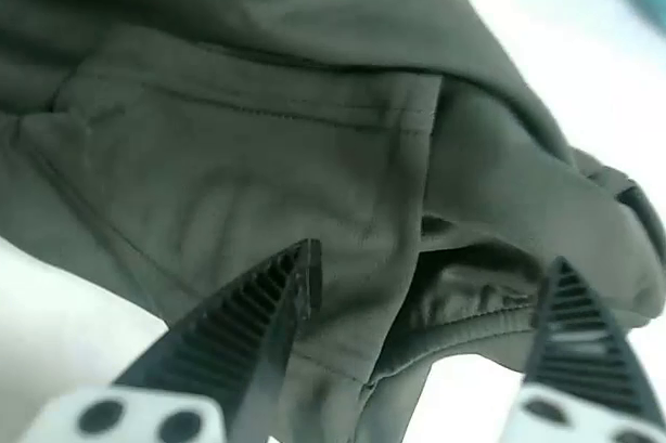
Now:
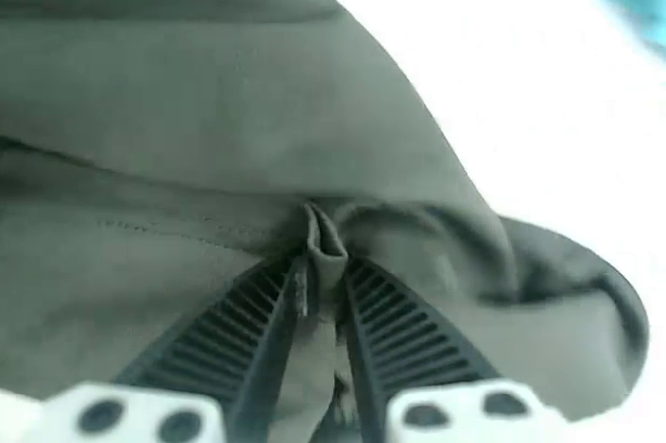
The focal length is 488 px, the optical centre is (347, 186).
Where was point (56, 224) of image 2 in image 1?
[205, 106]
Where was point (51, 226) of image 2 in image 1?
[200, 107]
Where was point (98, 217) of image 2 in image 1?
[242, 103]
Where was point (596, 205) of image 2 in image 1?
[620, 144]
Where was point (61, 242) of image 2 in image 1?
[206, 121]
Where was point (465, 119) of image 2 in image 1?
[527, 63]
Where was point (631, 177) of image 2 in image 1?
[645, 122]
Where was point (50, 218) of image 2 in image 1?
[200, 99]
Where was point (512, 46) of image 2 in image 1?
[561, 10]
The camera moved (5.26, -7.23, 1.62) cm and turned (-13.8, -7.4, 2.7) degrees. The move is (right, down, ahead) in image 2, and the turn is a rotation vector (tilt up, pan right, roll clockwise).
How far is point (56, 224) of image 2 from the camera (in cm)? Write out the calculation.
In image 1: (205, 106)
Lens distortion: small
Corrected for the turn = (205, 106) rotated by (13.8, 7.4, -2.7) degrees = (258, -12)
Disparity in y = -12 − 224 = -236 px
Pixels from centre = -12 − 186 = -198 px
Depth = (focal length × move down − pixels from centre × move ahead) ÷ disparity = (488 × (-7.23) − (-198) × 1.62) ÷ (-236) = (-3528.24 − (-320.76)) ÷ (-236) = -3207.48 ÷ (-236) = 13.6 cm
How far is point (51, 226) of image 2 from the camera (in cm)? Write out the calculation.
In image 1: (200, 107)
Lens distortion: small
Corrected for the turn = (200, 107) rotated by (13.8, 7.4, -2.7) degrees = (253, -10)
Disparity in y = -10 − 226 = -236 px
Pixels from centre = -10 − 186 = -196 px
Depth = (focal length × move down − pixels from centre × move ahead) ÷ disparity = (488 × (-7.23) − (-196) × 1.62) ÷ (-236) = (-3528.24 − (-317.52)) ÷ (-236) = -3210.72 ÷ (-236) = 13.6 cm
